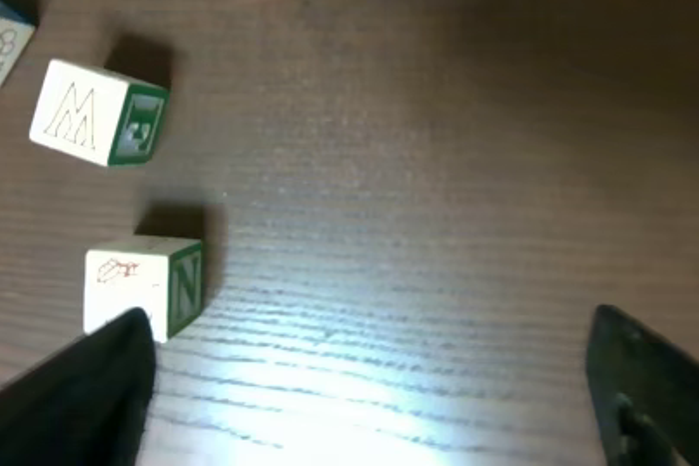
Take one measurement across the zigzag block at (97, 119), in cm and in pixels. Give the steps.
True size ≈ 3.1 cm
Edge pixels: (86, 159), (111, 71)
Size in the image = √((111 − 86)² + (159 − 71)²) = 91 px
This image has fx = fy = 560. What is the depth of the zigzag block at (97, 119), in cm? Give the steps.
Depth = focal length × true size ÷ size in the image = 560 × 3.1 ÷ 91 = 19.1 cm
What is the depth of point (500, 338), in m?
0.200
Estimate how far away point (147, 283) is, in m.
0.186
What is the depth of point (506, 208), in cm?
20.0
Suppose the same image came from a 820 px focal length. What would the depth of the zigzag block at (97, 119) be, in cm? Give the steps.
Depth = focal length × true size ÷ size in the image = 820 × 3.1 ÷ 91 = 27.9 cm
